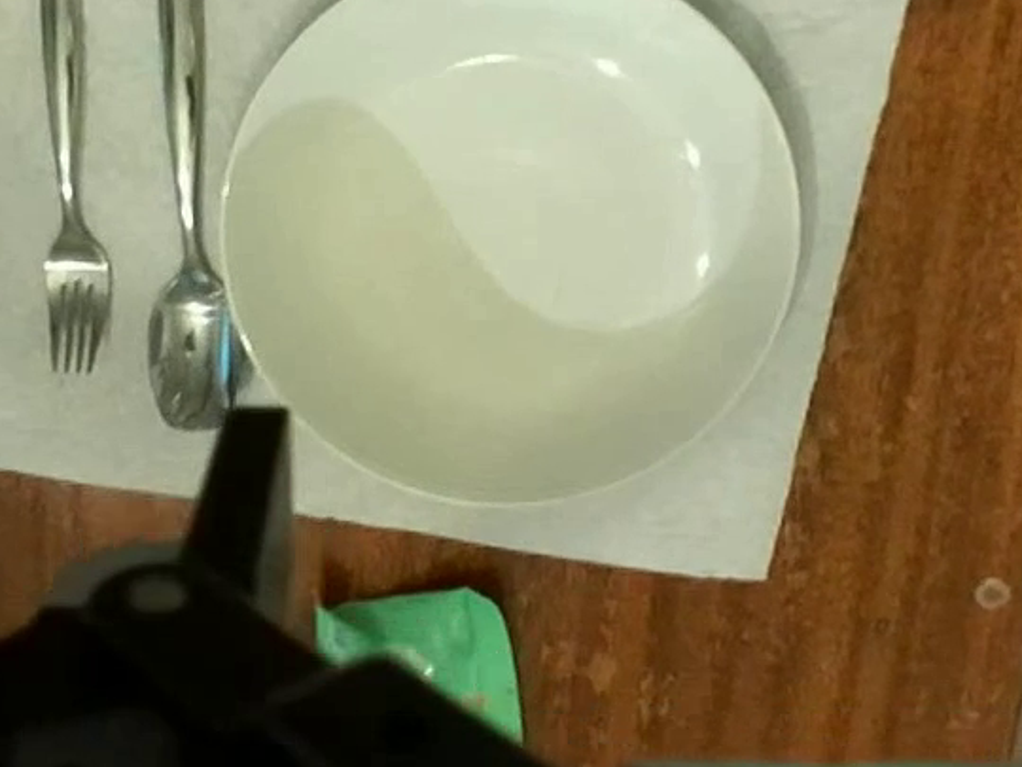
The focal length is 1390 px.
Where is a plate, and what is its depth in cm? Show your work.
Location: (508, 213)
Edges: (222, 225), (799, 225)
Span in pixels = 799 - 222 = 577 px
Physical span ~ 21.6 cm
Distance from the camera = focal length * physical span / span in pixels = 1390 * 21.6 / 577 = 52.0 cm
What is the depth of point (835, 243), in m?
0.544
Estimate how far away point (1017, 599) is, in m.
0.586
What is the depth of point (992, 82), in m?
0.527
